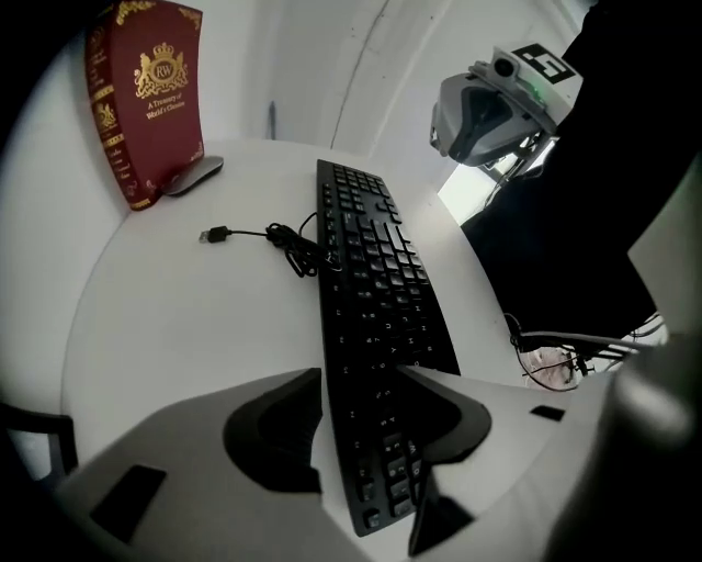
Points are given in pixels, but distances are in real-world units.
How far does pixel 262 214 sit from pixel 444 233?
1.030 ft

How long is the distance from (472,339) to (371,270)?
166mm

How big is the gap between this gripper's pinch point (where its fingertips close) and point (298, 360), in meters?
0.053

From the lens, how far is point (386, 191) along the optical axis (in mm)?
287

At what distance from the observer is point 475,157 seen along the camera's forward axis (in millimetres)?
83

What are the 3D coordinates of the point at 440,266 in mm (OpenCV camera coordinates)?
(135, -26, 236)

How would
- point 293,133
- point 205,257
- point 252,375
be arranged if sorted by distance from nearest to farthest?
1. point 252,375
2. point 205,257
3. point 293,133

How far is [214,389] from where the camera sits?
0.091 metres

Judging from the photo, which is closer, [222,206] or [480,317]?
[222,206]

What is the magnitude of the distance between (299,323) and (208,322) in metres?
0.079

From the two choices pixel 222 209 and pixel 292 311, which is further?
pixel 222 209

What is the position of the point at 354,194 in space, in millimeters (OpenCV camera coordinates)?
(4, -141, 245)

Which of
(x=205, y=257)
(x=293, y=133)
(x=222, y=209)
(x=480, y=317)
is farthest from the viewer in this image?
(x=293, y=133)

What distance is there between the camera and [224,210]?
0.168 m

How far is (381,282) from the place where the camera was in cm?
16.9

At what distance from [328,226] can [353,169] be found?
21.1cm

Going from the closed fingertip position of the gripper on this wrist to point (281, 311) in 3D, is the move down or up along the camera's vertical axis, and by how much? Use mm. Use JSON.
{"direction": "up", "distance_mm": 29}

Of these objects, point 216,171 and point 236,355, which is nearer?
point 236,355

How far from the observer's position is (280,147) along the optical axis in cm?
29.4

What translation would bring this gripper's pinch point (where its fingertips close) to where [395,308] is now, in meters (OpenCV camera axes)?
(0.035, -0.028, 0.049)

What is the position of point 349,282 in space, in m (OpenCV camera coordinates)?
(-0.003, -0.001, 0.160)

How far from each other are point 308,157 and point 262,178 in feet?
0.458

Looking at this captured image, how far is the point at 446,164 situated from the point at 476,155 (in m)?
1.125

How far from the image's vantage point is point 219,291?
126 mm

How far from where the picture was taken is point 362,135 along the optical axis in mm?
546

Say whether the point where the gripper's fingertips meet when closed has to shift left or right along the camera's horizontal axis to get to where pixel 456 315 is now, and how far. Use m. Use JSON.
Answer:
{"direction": "right", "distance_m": 0.131}

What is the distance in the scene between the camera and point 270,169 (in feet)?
0.774
